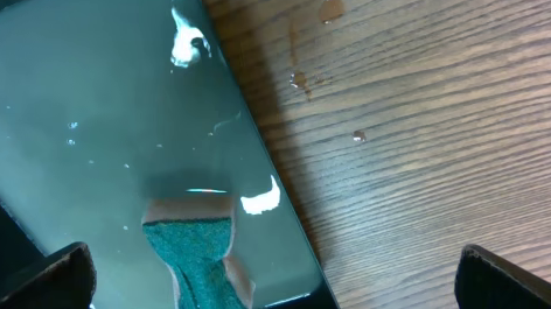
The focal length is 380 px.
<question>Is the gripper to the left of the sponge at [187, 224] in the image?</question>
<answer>no</answer>
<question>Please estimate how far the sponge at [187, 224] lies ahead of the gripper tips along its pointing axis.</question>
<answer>103 millimeters</answer>
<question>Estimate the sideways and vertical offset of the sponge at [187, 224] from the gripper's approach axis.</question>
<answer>left by 50 millimeters, then down by 72 millimeters</answer>
